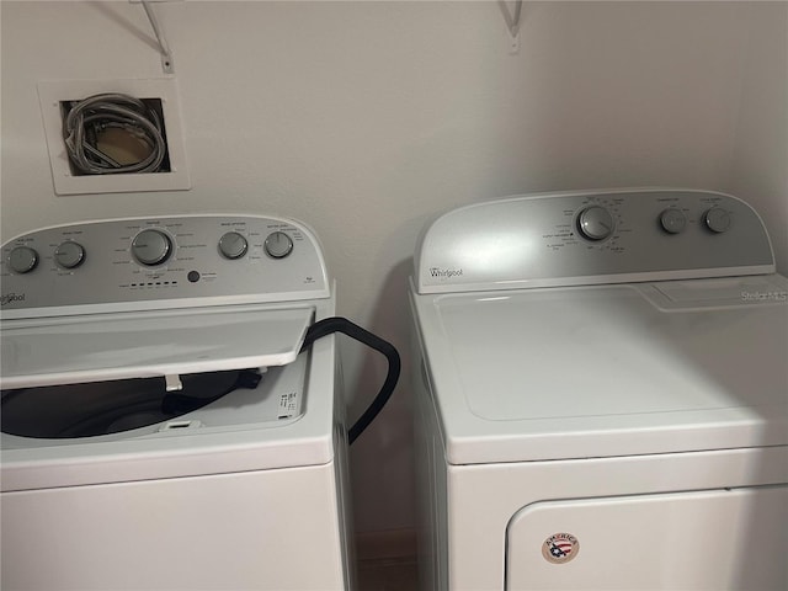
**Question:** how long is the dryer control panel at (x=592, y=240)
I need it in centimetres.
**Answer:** ~69 cm.

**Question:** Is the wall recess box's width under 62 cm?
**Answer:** Yes.

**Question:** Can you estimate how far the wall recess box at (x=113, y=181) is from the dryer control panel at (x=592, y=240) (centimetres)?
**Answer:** ~99 cm.

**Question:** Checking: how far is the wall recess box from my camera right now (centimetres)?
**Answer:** ~217 cm.

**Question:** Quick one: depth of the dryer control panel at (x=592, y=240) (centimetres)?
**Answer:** ~207 cm.

